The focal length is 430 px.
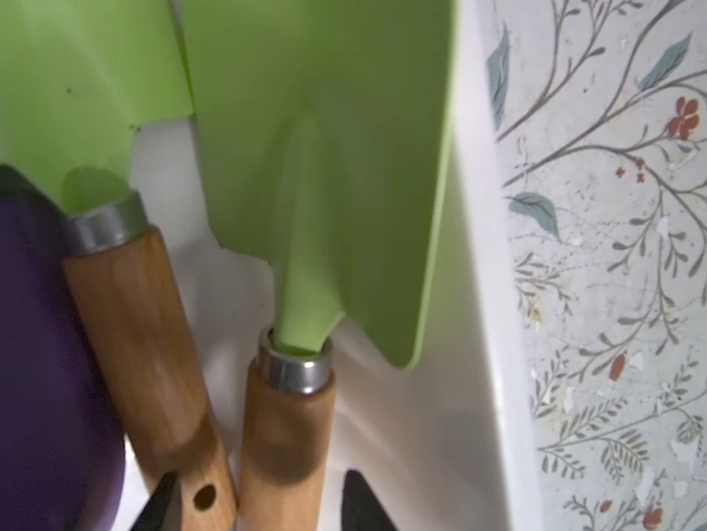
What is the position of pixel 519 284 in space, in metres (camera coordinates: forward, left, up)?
(0.171, -0.056, -0.006)

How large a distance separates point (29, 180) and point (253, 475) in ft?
0.266

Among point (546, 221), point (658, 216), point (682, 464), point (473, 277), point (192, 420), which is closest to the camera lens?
point (473, 277)

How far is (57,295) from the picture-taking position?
0.264 ft

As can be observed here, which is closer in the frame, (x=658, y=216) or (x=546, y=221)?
(x=546, y=221)

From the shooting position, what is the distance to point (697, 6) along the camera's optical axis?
0.185 meters

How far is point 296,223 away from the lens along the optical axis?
0.087 meters

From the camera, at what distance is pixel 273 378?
0.312 feet

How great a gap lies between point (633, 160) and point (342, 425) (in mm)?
144

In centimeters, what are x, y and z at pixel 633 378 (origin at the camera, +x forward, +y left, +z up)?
(20.8, -11.1, -4.3)

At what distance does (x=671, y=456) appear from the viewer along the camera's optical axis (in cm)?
23.0

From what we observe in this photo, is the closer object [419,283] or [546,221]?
[419,283]

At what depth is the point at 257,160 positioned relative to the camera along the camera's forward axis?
9.3 centimetres

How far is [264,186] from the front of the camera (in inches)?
3.72

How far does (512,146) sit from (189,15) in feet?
0.371

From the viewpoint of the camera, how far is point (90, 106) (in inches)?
3.03

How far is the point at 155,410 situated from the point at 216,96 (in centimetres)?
6.8
